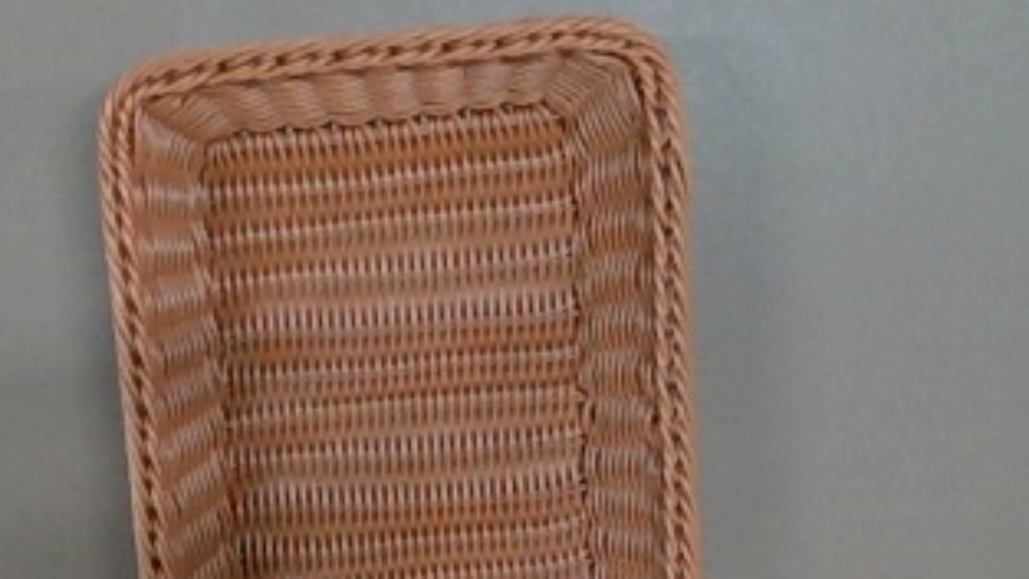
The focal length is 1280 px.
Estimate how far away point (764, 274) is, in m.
0.592
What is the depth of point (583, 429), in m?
0.601
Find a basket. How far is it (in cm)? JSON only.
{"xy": [409, 458], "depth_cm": 60.6}
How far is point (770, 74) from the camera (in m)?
0.579
